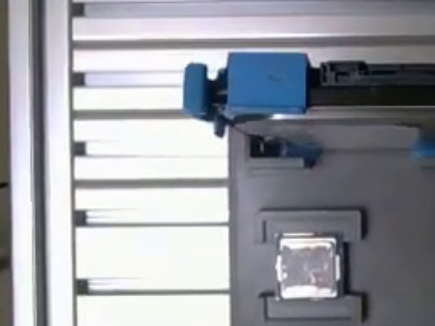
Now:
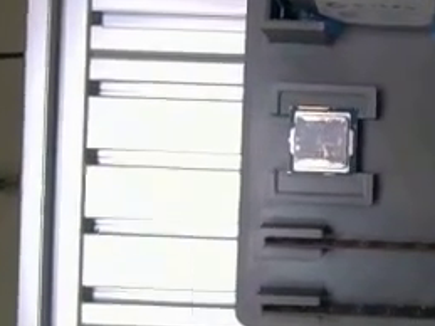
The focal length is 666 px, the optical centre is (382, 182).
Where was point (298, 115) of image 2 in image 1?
[283, 243]
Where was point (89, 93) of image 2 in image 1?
[76, 223]
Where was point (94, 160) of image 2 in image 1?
[85, 289]
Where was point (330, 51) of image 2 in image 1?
[312, 175]
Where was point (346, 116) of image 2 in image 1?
[332, 242]
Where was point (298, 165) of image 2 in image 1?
[285, 293]
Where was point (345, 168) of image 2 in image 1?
[332, 293]
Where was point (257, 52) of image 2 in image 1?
[240, 182]
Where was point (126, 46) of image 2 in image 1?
[110, 176]
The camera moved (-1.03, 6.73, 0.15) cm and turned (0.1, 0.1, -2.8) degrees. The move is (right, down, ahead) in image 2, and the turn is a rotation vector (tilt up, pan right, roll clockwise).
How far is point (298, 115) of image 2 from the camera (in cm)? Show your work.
In image 1: (283, 243)
Lens distortion: small
With the camera's turn undone = (283, 243) rotated by (-0.1, -0.1, 2.8) degrees = (279, 239)
Disparity in y = 239 - 115 = 124 px
Pixels from centre = 239 - 182 = 57 px
Depth = (focal length × move down - pixels from centre × move ahead) / disparity = (666 × 6.73 - 57 × 0.15) / 124 = (4482.18 - 8.55) / 124 = 4473.63 / 124 = 36.1 cm
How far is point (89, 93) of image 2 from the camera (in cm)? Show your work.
In image 1: (76, 223)
Lens distortion: small
With the camera's turn undone = (76, 223) rotated by (-0.1, -0.1, 2.8) degrees = (73, 209)
Disparity in y = 209 - 93 = 116 px
Pixels from centre = 209 - 182 = 27 px
Depth = (focal length × move down - pixels from centre × move ahead) / disparity = (666 × 6.73 - 27 × 0.15) / 116 = (4482.18 - 4.05) / 116 = 4478.13 / 116 = 38.6 cm
